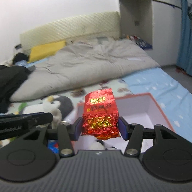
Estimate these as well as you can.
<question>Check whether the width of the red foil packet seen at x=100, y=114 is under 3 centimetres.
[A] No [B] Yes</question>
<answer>[A] No</answer>
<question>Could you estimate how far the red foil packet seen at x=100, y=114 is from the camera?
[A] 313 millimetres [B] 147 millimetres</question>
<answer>[B] 147 millimetres</answer>
